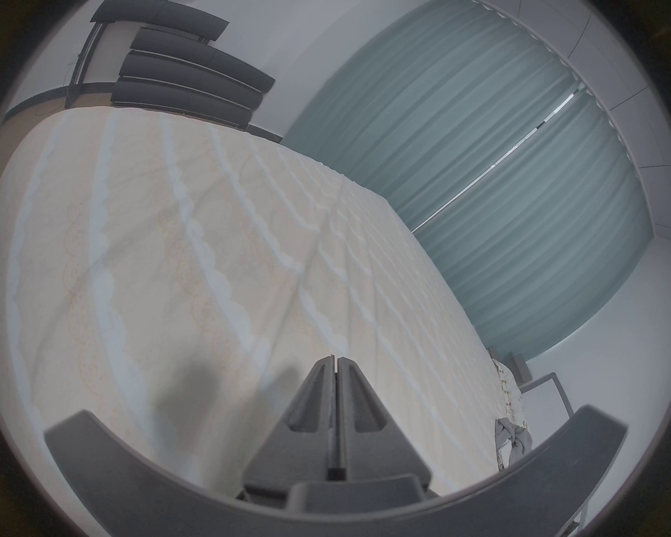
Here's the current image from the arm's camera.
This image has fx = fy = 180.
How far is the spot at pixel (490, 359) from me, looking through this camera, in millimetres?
982 millimetres
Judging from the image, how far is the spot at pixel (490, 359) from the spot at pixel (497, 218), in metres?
1.061 metres
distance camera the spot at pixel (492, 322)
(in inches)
49.1 inches
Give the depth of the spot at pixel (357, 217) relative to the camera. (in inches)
17.4 inches
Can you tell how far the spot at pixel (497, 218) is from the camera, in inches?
41.6 inches
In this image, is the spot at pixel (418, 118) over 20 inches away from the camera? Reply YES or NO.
YES
